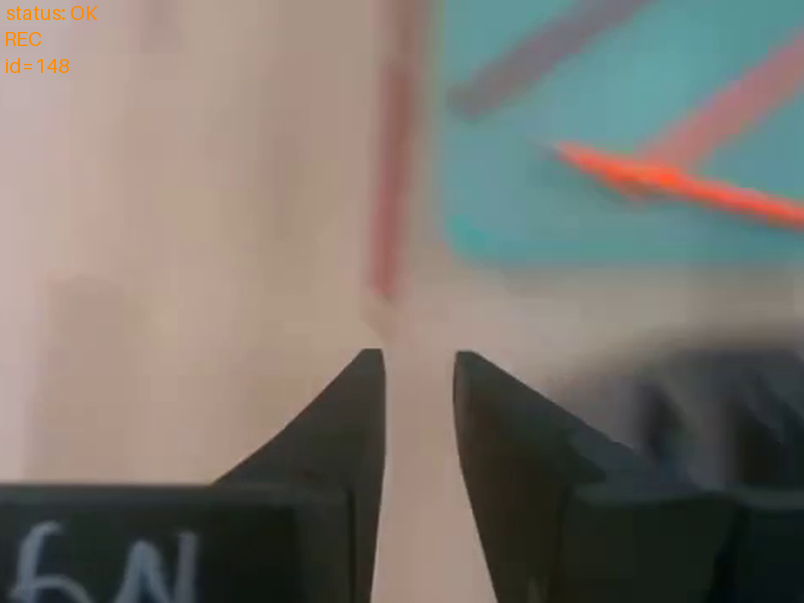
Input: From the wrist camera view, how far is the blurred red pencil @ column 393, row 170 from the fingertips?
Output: approx 155 millimetres
